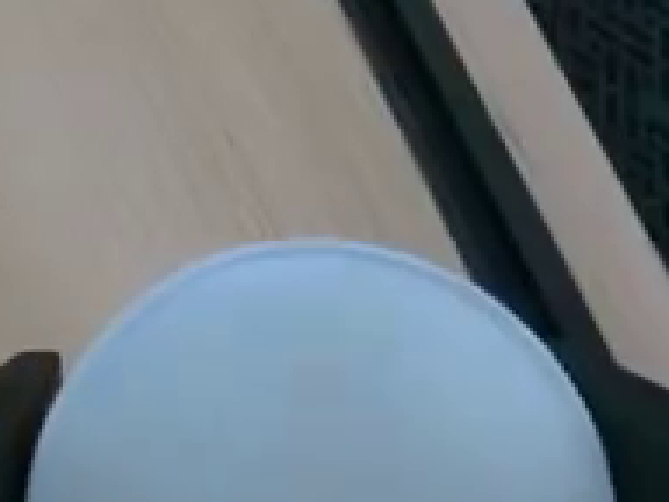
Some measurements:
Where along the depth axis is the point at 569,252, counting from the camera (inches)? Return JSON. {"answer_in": 7.4}
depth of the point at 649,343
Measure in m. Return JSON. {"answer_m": 0.192}
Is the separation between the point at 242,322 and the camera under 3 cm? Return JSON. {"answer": false}
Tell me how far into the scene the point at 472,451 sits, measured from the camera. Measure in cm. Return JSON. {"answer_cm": 8.1}
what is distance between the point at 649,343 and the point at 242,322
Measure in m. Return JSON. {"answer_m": 0.126}
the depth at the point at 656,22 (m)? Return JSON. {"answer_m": 0.525}
